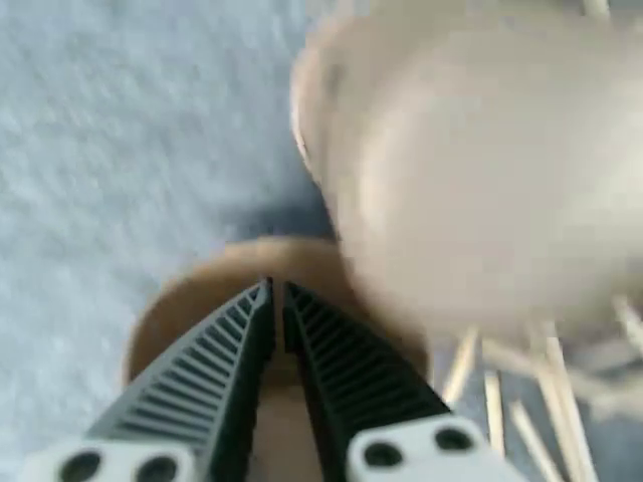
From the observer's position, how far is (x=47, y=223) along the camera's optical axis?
16.7 centimetres

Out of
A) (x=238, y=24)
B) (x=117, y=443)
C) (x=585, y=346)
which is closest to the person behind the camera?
(x=117, y=443)

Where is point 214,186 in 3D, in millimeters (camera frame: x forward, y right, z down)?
(159, -34, -17)

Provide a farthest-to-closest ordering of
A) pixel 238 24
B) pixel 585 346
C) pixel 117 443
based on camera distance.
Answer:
pixel 585 346 > pixel 238 24 > pixel 117 443

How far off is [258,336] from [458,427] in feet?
0.172

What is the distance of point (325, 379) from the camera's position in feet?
0.308

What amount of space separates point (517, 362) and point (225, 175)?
5.51 inches

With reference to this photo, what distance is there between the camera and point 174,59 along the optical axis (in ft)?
0.473

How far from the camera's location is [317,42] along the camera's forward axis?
136mm

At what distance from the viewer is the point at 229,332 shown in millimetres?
110

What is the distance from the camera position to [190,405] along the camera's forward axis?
0.087 meters

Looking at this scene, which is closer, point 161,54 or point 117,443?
point 117,443

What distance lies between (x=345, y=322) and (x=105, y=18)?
0.118 meters

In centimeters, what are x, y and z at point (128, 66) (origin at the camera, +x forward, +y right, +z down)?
(14.7, -5.9, -5.4)

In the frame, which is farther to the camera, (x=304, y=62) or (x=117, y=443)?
(x=304, y=62)

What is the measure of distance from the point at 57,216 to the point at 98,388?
7.9 cm

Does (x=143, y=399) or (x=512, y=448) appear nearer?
(x=143, y=399)

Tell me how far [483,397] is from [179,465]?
0.165 meters

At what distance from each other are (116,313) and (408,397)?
133mm

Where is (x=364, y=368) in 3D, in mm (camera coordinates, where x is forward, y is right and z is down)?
(98, 11, 28)

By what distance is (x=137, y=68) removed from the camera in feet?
0.481

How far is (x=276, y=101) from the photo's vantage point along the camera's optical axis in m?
0.147

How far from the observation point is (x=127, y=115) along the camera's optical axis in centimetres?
15.2
